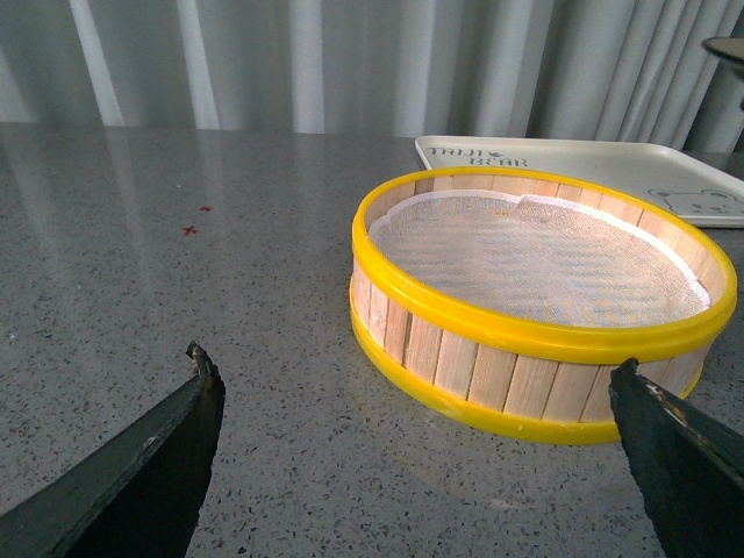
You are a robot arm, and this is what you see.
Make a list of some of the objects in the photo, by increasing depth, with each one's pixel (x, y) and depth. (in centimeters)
1. round wooden yellow-rimmed container: [493, 372]; 21.1 cm
2. white plastic tray: [701, 194]; 55.5 cm
3. white curtain: [603, 70]; 65.4 cm

